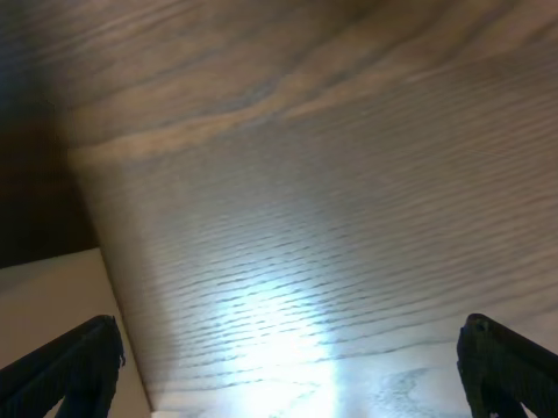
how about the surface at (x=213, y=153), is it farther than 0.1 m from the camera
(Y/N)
Y
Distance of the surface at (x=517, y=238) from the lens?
about 0.223 m
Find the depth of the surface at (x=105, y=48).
about 0.238 m
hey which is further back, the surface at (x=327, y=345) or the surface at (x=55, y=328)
the surface at (x=327, y=345)
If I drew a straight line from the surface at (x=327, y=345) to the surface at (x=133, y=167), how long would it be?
about 0.175 m
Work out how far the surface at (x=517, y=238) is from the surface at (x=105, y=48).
about 0.281 m
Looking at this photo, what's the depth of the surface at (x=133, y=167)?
about 0.250 m
